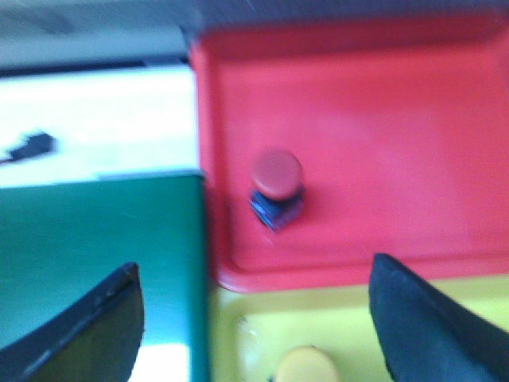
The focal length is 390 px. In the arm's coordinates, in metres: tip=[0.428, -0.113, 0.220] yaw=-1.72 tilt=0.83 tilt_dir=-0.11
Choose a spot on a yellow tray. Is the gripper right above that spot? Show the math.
Yellow tray: at (255, 326)
Going straight down, the gripper lands at: (275, 347)
Gap right in the picture ≈ -0.014 m
Gap up in the picture ≈ 0.015 m
Picture right, in the arm's axes = (cos(yaw), sin(yaw)) = (cos(-1.72), sin(-1.72)) = (-0.149, -0.989)
Picture up, in the arm's axes = (-sin(yaw), cos(yaw)) = (0.989, -0.149)
Move = gap right × picture right + gap up × picture up = -0.014 × (-0.149, -0.989) + 0.015 × (0.989, -0.149) = (0.017, 0.012) m
Goal = tip + move = (0.428, -0.113) + (0.017, 0.012) = (0.445, -0.101) m
Distance to move = √(0.017² + 0.012²) = 0.021 m
Lined up (within 0.02 m)? 0.021 ≥ 0.02, so no
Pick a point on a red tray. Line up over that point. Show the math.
Red tray: at (390, 109)
Going straight down, the gripper lands at: (275, 347)
Gap right in the picture ≈ 0.123 m
Gap up in the picture ≈ 0.213 m
Picture right, in the arm's axes = (cos(yaw), sin(yaw)) = (cos(-1.72), sin(-1.72)) = (-0.149, -0.989)
Picture up, in the arm's axes = (-sin(yaw), cos(yaw)) = (0.989, -0.149)
Move = gap right × picture right + gap up × picture up = 0.123 × (-0.149, -0.989) + 0.213 × (0.989, -0.149) = (0.192, -0.153) m
Goal = tip + move = (0.428, -0.113) + (0.192, -0.153) = (0.620, -0.266) m
Distance to move = √(0.192² + (-0.153)²) = 0.246 m
Lined up to begin with (within 0.02 m)? 0.246 ≥ 0.02, so no
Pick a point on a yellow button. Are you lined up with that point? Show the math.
Yellow button: at (305, 364)
Going straight down, the gripper lands at: (275, 347)
Gap right in the picture ≈ 0.018 m
Gap up in the picture ≈ -0.015 m
Picture right, in the arm's axes = (cos(yaw), sin(yaw)) = (cos(-1.72), sin(-1.72)) = (-0.149, -0.989)
Picture up, in the arm's axes = (-sin(yaw), cos(yaw)) = (0.989, -0.149)
Move = gap right × picture right + gap up × picture up = 0.018 × (-0.149, -0.989) + (-0.015) × (0.989, -0.149) = (-0.018, -0.016) m
Goal = tip + move = (0.428, -0.113) + (-0.018, -0.016) = (0.410, -0.129) m
Distance to move = √((-0.018)² + (-0.016)²) = 0.024 m
Lined up (within 0.02 m)? 0.024 ≥ 0.02, so no
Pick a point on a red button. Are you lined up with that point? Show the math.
Red button: at (276, 174)
Going straight down, the gripper lands at: (275, 347)
Gap right in the picture ≈ 0.007 m
Gap up in the picture ≈ 0.105 m
Picture right, in the arm's axes = (cos(yaw), sin(yaw)) = (cos(-1.72), sin(-1.72)) = (-0.149, -0.989)
Picture up, in the arm's axes = (-sin(yaw), cos(yaw)) = (0.989, -0.149)
Move = gap right × picture right + gap up × picture up = 0.007 × (-0.149, -0.989) + 0.105 × (0.989, -0.149) = (0.103, -0.023) m
Goal = tip + move = (0.428, -0.113) + (0.103, -0.023) = (0.531, -0.136) m
Distance to move = √(0.103² + (-0.023)²) = 0.106 m
Lined up (within 0.02 m)? 0.106 ≥ 0.02, so no
